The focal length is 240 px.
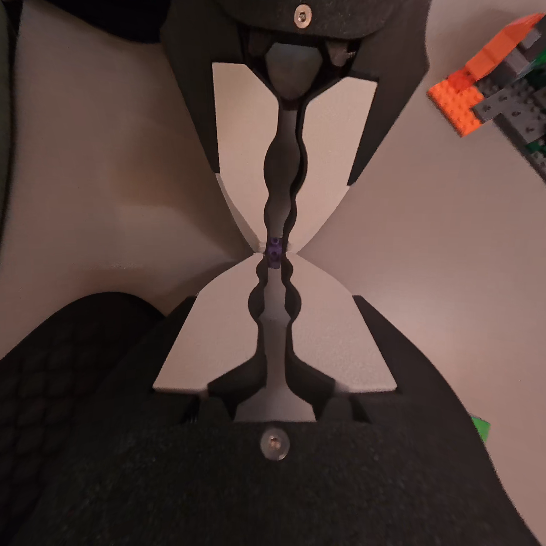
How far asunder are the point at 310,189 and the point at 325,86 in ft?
0.131

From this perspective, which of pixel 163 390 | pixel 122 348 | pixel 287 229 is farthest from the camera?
pixel 122 348

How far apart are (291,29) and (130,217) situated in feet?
0.522

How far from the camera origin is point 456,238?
18.2cm

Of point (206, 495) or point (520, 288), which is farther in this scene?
point (520, 288)

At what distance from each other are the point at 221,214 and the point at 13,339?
17.0cm

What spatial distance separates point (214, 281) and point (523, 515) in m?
0.243

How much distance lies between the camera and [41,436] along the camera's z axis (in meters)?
0.145

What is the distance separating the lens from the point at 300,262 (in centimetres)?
11.6

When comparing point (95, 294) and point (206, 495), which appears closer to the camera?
point (206, 495)

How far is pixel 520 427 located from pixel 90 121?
0.387 metres

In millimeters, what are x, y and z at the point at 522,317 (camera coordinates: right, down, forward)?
(178, 32, 173)

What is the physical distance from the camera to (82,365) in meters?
0.152

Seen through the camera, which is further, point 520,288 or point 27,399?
point 520,288

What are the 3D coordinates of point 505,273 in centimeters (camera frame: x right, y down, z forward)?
(17.1, 0.0, 17.8)

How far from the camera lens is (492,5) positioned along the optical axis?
0.692 ft

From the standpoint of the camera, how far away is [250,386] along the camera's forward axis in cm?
7.3

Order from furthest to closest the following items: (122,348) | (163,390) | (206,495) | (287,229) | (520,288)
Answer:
1. (520,288)
2. (122,348)
3. (287,229)
4. (163,390)
5. (206,495)

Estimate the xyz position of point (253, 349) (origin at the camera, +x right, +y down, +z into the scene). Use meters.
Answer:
(-0.006, 0.023, 0.074)

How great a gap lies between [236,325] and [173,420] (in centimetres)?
3.2

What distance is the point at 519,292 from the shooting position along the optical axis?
176 mm

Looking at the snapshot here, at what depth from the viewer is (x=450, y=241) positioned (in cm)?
18.2

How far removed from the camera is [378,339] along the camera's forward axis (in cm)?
7.7
